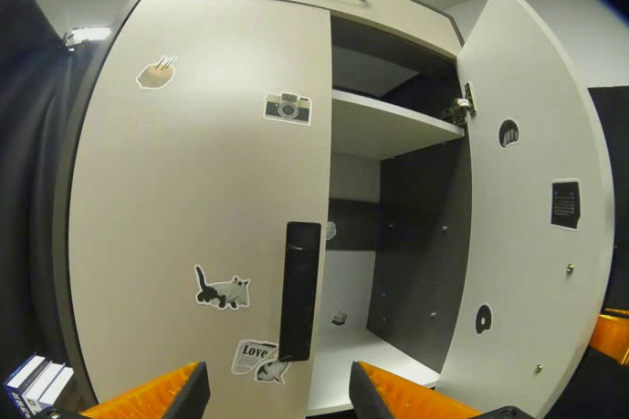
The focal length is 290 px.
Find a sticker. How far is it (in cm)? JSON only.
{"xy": [223, 294], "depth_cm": 26.4}
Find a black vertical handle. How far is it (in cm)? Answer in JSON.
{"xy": [304, 232], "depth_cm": 23.7}
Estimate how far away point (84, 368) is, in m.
0.229
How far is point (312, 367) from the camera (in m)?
0.293
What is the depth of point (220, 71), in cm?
24.6
